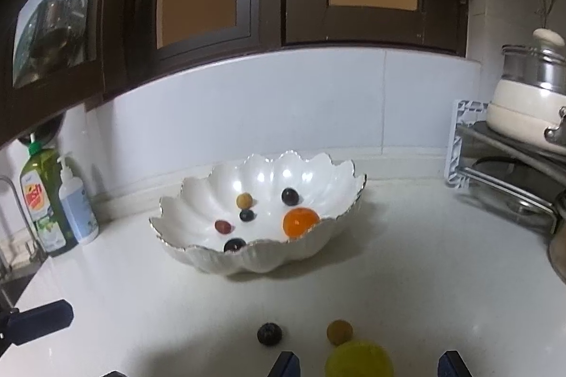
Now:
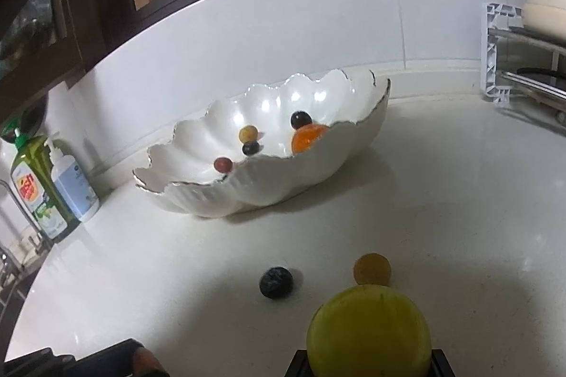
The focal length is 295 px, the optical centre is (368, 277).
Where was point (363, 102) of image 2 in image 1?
[343, 190]
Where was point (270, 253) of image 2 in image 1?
[264, 312]
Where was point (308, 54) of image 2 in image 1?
[302, 133]
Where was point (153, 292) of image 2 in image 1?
[162, 328]
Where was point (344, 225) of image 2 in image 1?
[322, 296]
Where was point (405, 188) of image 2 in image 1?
[370, 269]
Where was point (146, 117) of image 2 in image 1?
[152, 162]
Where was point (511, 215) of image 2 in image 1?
[450, 294]
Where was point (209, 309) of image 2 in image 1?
[215, 348]
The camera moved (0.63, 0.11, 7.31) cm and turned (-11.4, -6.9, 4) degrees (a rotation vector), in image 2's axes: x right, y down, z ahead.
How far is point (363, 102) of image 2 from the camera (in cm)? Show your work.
In image 1: (343, 190)
Lens distortion: too large to triangulate
Depth by eye: about 28.3 cm
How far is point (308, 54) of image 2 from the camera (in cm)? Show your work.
In image 1: (302, 133)
Lens distortion: too large to triangulate
Depth by eye: about 33.9 cm
